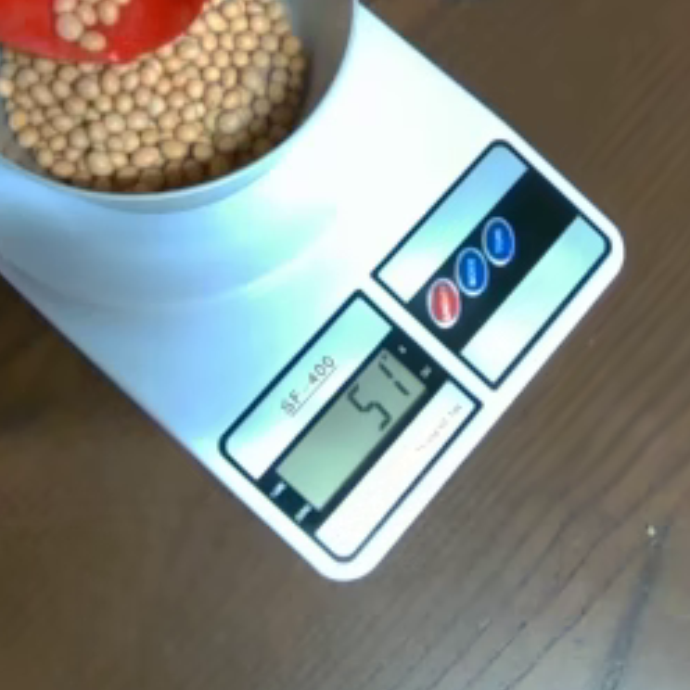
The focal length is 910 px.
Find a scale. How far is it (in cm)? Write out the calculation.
Pixel: (279, 271)
Opposite edges: (114, 382), (419, 54)
Apparent size = √((419 - 114)² + (382 - 54)²) = 448 px
True size ≈ 15.1 cm
Depth = focal length × true size / apparent size = 910 × 15.1 / 448 = 30.7 cm
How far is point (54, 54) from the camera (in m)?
0.249
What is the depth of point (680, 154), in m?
0.340
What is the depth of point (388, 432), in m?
0.287
